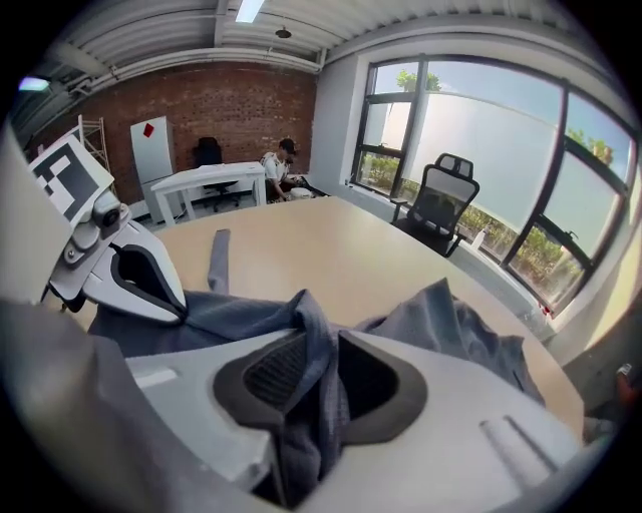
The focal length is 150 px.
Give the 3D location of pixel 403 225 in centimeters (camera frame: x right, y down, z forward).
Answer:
(69.8, -26.8, 119.8)

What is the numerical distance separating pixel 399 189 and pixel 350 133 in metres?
1.216

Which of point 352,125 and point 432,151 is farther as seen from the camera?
point 352,125

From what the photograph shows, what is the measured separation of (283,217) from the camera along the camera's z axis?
340mm

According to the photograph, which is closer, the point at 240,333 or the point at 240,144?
the point at 240,333

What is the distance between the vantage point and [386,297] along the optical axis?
18.9cm

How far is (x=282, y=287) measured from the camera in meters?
0.186

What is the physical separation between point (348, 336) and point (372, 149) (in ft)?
8.931

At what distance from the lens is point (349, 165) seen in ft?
7.832

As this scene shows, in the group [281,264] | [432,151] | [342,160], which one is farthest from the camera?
[342,160]

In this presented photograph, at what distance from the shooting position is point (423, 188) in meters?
1.184

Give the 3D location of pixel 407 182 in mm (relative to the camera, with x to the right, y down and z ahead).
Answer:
(1187, -1036, 1824)

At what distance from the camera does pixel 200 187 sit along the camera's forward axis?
7.030ft

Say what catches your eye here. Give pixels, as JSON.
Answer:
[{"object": "garment", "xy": [319, 360]}]

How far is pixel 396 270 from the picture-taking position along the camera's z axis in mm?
236

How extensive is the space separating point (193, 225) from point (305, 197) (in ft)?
5.329

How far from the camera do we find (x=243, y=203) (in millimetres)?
2352

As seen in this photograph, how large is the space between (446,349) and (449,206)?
144.2cm
